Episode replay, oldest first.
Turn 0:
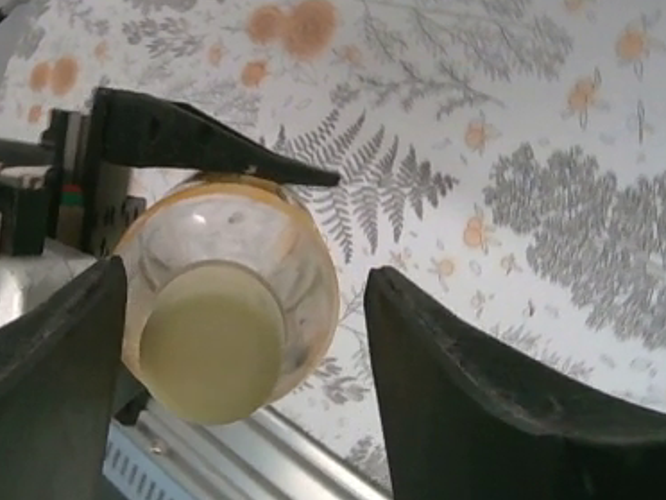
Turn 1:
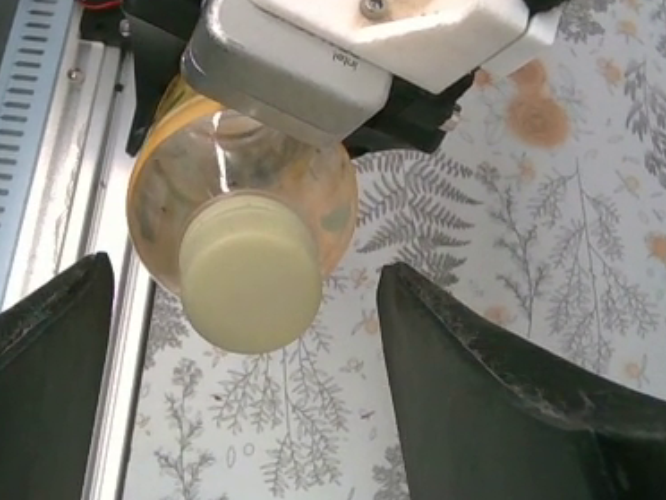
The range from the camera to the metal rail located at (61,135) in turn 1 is 460 millimeters.
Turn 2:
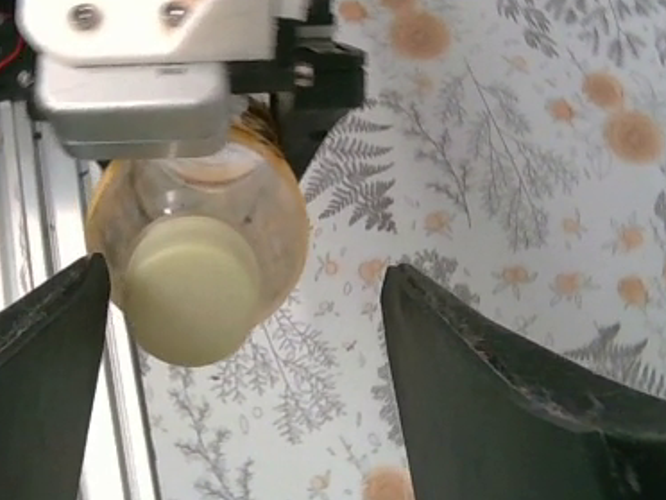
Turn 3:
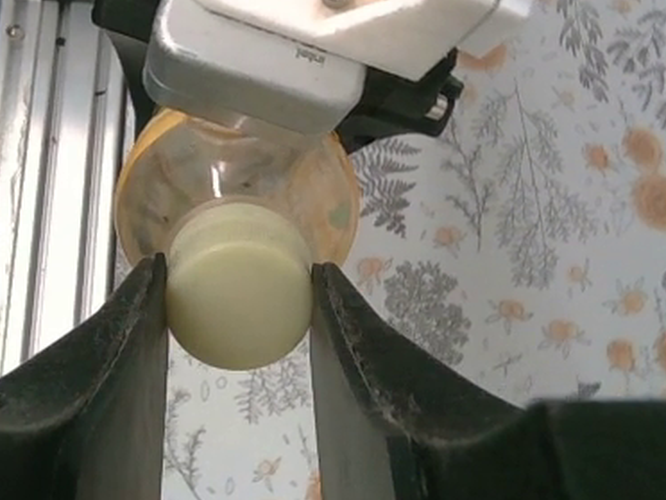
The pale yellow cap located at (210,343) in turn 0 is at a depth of 140 millimeters.
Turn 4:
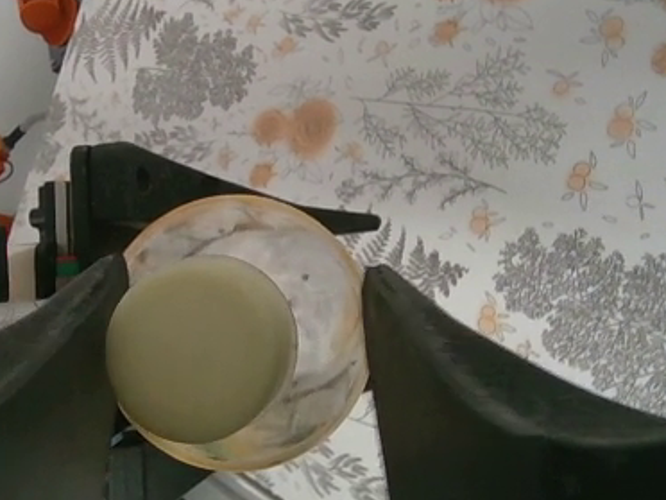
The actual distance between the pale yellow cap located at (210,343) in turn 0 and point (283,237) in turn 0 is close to 39 millimeters.
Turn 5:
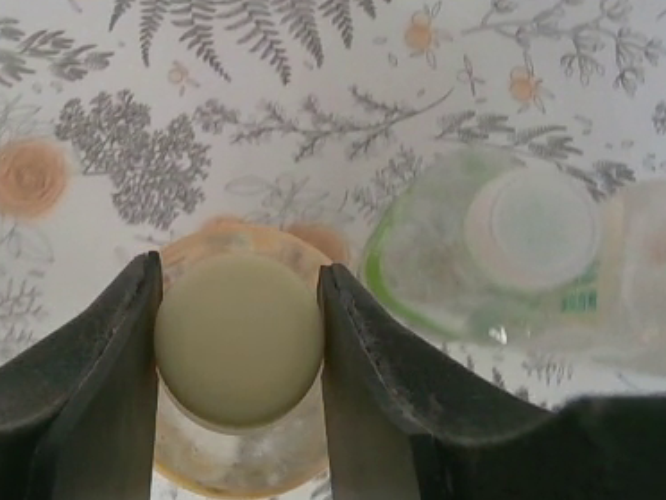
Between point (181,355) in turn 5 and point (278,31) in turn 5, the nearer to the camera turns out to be point (181,355) in turn 5.
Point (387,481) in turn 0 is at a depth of 446 millimeters.
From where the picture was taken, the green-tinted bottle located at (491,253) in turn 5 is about 195 millimeters away.
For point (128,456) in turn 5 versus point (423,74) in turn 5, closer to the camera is point (128,456) in turn 5.
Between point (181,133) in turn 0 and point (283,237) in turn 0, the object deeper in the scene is point (181,133) in turn 0.
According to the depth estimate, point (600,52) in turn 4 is 415 millimeters from the camera.
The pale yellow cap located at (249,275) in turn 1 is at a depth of 142 millimeters.
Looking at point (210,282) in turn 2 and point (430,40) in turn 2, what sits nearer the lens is point (210,282) in turn 2.
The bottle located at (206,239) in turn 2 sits 150 millimeters from the camera.
